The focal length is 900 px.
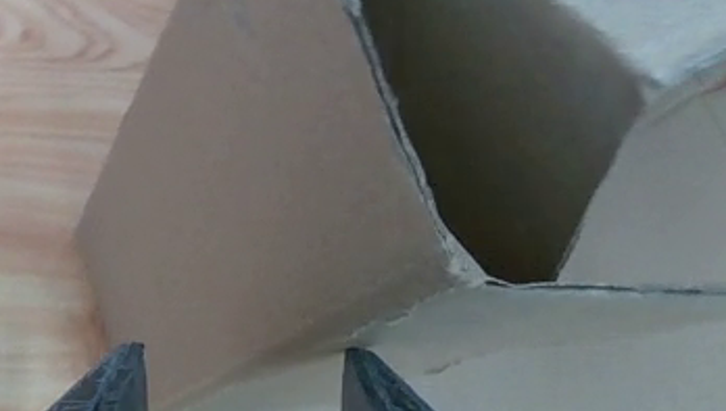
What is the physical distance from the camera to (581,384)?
32.3 cm

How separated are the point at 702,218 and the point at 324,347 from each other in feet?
0.858

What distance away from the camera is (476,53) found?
11.6cm

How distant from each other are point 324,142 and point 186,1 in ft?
0.144

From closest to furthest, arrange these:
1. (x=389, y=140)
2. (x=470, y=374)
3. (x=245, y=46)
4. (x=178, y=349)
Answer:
(x=389, y=140)
(x=245, y=46)
(x=178, y=349)
(x=470, y=374)

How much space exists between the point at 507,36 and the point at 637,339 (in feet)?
0.832

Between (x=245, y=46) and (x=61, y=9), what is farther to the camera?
(x=61, y=9)

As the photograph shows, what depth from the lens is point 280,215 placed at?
5.64 inches

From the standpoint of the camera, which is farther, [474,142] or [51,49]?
[51,49]

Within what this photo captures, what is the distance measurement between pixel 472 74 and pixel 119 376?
6.3cm

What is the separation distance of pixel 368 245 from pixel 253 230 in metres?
0.034

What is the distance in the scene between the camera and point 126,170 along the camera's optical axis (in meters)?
0.201

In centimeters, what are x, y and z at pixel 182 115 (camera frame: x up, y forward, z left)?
(1.7, 16.7, 3.4)

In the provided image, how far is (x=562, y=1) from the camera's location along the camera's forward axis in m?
0.101

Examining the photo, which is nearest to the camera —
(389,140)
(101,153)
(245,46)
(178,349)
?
(389,140)

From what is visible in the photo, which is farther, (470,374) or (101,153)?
(470,374)

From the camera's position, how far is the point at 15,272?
250 mm

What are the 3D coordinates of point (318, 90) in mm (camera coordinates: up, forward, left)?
(16, 127, 7)

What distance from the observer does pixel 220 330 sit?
174mm

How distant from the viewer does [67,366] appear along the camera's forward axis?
0.248 metres

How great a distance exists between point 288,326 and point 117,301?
94mm

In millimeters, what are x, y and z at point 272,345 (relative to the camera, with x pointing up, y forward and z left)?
(-25, 156, 16)

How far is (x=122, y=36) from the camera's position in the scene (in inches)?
11.35
